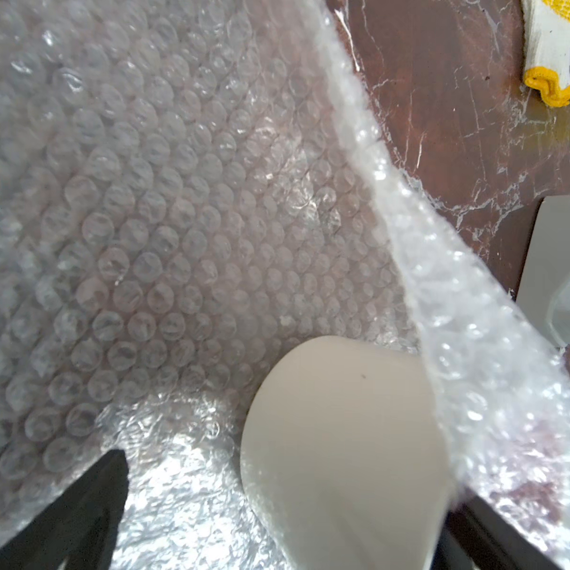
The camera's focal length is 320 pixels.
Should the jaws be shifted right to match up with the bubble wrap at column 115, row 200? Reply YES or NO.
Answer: NO
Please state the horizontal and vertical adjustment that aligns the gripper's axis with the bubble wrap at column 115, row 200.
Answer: left by 5.0 cm and up by 6.3 cm
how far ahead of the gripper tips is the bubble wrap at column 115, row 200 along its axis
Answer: 4.4 cm
